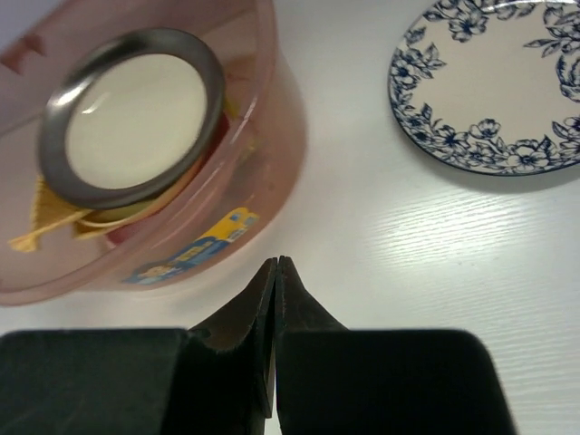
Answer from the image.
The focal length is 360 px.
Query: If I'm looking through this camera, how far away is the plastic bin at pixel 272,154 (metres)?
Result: about 0.346 m
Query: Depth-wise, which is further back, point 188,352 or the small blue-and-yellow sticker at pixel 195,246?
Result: the small blue-and-yellow sticker at pixel 195,246
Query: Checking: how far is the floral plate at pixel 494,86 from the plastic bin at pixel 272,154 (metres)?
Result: about 0.221 m
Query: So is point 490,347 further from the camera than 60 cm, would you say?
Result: no
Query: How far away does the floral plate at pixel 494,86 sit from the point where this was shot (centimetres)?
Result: about 33.7 cm
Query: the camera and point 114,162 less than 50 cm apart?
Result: yes
